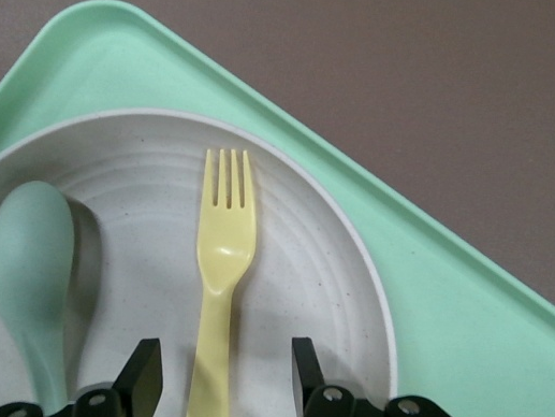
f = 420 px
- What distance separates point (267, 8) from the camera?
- about 7.7 in
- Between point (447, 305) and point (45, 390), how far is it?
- about 6.9 in
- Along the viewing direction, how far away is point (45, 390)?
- about 6.6 in
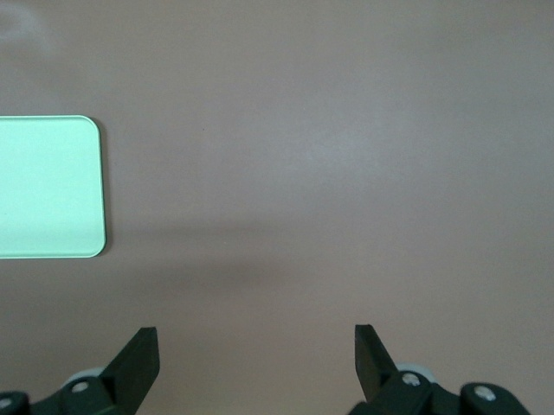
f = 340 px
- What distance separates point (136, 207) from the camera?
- about 25.0 in
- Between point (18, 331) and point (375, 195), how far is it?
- about 29.4 in
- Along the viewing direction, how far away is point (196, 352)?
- about 26.0 in
